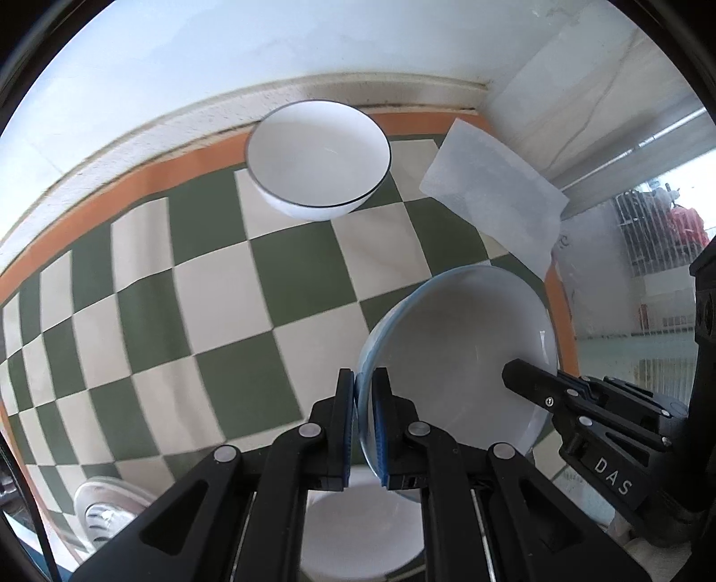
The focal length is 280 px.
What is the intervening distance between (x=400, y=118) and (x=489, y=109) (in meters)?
0.167

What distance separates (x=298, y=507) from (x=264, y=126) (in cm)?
23.0

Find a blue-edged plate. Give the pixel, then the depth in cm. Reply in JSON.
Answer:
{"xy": [457, 354], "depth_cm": 15.1}

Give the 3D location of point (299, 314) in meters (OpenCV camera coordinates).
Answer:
(-0.051, 0.005, 0.215)

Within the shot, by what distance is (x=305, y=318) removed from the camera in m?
0.216

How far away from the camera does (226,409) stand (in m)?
0.194

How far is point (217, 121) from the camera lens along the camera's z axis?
19.7 cm

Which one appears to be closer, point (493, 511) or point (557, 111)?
point (493, 511)

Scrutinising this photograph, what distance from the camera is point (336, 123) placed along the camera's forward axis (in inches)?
7.60

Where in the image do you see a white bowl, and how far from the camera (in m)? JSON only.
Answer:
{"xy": [319, 157], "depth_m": 0.210}

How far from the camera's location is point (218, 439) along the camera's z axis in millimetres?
189

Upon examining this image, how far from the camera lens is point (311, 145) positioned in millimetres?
203

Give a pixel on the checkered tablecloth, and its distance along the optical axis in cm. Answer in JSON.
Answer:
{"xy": [179, 314], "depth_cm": 19.2}

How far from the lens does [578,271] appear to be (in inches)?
14.42

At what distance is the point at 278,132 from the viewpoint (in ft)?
0.593

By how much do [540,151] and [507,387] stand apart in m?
0.352

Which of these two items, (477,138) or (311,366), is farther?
(477,138)

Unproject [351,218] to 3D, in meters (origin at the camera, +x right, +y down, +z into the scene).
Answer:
(-0.011, -0.078, 0.233)

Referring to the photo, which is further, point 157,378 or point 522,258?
point 522,258

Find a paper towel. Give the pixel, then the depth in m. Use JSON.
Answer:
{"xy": [492, 197], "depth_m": 0.267}

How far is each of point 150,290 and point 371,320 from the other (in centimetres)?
19.8
